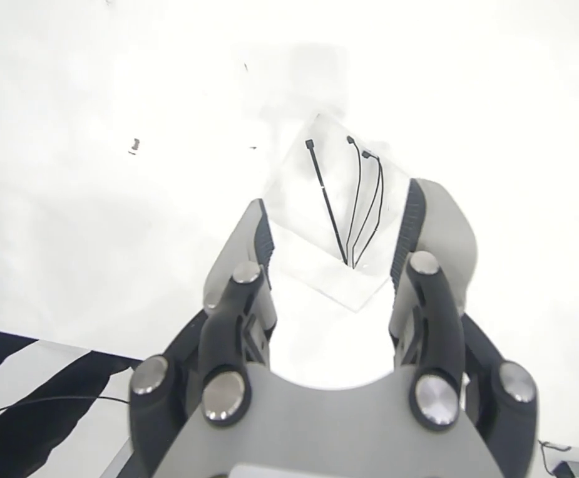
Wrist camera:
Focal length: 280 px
Operator: Work out how far the surface at (464, 197) is from the camera's viewpoint. Measure in centimeters. Format: JSON
Robot: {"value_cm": 17.4}
Operator: Is the camera closer to the surface at (73, 7) than to the surface at (219, 358)? Format: JSON
Robot: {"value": false}
Operator: The surface at (513, 89) is how far from the camera? Measure in centimeters. Format: JSON
Robot: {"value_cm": 13.5}
Operator: Is distance camera to the white table at (96, 77) smaller than 30 centimeters? Format: JSON
Robot: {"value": true}
